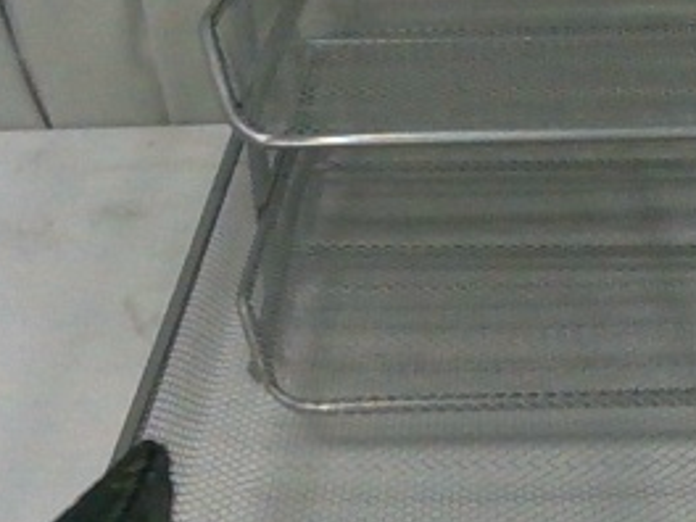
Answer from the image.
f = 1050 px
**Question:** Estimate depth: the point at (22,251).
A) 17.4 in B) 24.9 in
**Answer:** B)

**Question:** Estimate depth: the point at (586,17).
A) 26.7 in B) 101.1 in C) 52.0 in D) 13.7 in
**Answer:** A)

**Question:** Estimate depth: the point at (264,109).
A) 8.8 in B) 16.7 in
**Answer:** B)

